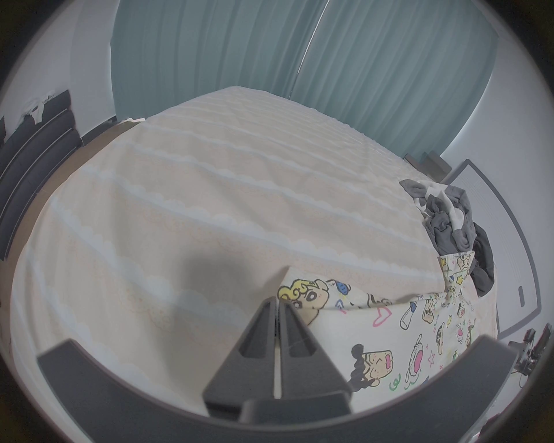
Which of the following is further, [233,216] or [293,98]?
[293,98]

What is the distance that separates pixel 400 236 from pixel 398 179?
1.204ft

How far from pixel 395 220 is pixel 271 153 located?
269 mm

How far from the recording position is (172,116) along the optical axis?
0.255m

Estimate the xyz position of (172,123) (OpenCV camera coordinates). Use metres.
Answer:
(-0.214, -0.199, 0.232)

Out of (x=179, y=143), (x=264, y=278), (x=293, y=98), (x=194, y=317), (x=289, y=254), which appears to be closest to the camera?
(x=194, y=317)

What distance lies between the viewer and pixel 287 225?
0.160m

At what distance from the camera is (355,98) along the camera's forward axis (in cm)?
81.4

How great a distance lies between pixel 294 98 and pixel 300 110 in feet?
1.537

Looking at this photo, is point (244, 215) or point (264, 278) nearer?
point (264, 278)

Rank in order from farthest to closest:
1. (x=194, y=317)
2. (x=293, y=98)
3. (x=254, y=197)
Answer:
(x=293, y=98) > (x=254, y=197) > (x=194, y=317)

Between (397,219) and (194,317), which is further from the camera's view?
(397,219)

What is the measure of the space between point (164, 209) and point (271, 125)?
323 mm

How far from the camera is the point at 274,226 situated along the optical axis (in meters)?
0.154

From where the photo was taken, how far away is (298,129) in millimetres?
375

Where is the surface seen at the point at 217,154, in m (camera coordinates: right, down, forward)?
(-0.089, -0.100, 0.203)

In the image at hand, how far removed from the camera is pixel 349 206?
0.220 meters

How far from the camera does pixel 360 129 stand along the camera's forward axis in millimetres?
991

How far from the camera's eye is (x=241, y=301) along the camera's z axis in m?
0.103

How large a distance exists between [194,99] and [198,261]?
535mm

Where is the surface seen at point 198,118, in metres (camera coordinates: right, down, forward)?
(-0.175, -0.227, 0.267)

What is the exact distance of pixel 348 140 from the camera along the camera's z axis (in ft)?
1.633

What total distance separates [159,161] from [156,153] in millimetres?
28
